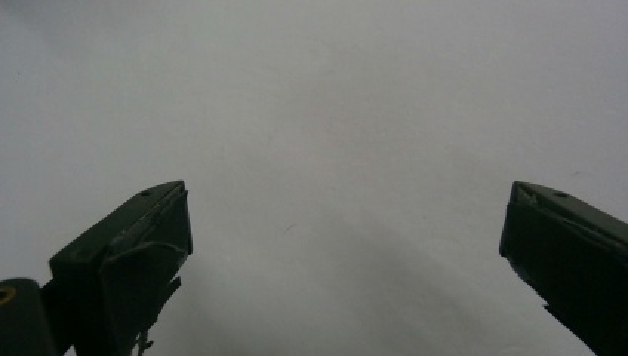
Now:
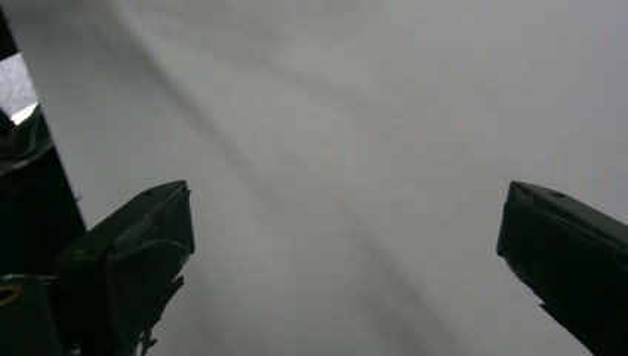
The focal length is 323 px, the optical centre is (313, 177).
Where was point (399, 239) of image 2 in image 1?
[281, 175]
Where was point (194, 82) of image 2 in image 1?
[46, 54]
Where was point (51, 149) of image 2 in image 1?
out of view
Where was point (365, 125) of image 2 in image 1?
[238, 70]
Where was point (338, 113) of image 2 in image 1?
[209, 62]
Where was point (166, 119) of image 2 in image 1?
[16, 99]
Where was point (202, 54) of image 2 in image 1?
[52, 23]
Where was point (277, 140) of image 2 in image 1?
[146, 100]
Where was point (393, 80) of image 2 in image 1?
[263, 21]
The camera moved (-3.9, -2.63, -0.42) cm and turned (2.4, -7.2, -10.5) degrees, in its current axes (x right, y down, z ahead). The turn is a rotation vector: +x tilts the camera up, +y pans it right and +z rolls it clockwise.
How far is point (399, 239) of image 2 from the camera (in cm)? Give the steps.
Same point in image 1: (281, 175)
Lens distortion: small
With the camera's turn undone = (281, 175) rotated by (-2.4, 7.2, 10.5) degrees = (321, 186)
Shift in x = 321 - 399 = -78 px
Pixels from centre = 321 - 313 = 8 px
Depth = (focal length * move right - pixels from centre * move ahead) / shift = (323 * (-3.9) - 8 * (-0.42)) / (-78) = (-1259.7 - (-3.36)) / (-78) = -1256.34 / (-78) = 16.1 cm
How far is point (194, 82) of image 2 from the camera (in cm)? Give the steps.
Same point in image 1: (46, 54)
Lens distortion: small
With the camera's turn undone = (46, 54) rotated by (-2.4, 7.2, 10.5) degrees = (134, 40)
Shift in x = 134 - 194 = -60 px
Pixels from centre = 134 - 313 = -179 px
Depth = (focal length * move right - pixels from centre * move ahead) / shift = (323 * (-3.9) - (-179) * (-0.42)) / (-60) = (-1259.7 - 75.18) / (-60) = -1334.88 / (-60) = 22.2 cm
